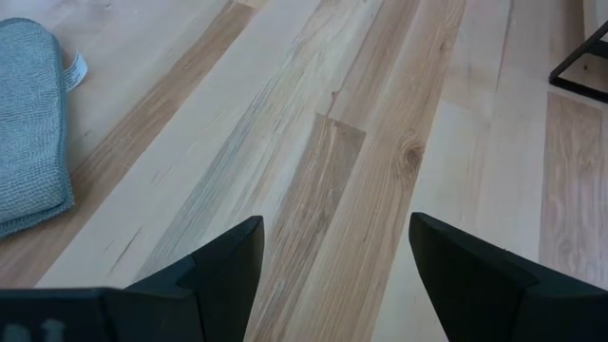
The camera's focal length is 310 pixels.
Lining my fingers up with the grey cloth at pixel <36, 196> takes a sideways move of 6.2 in to the left.
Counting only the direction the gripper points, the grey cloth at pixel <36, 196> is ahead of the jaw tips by 2.2 in.
